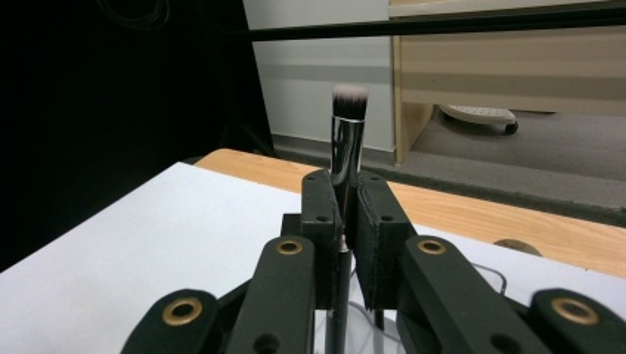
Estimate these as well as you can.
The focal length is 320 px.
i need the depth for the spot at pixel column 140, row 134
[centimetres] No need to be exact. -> 131 centimetres
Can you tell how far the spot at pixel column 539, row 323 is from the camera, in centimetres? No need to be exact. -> 5 centimetres
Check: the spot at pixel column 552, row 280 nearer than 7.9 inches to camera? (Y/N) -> N
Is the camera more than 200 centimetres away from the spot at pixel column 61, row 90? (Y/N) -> N
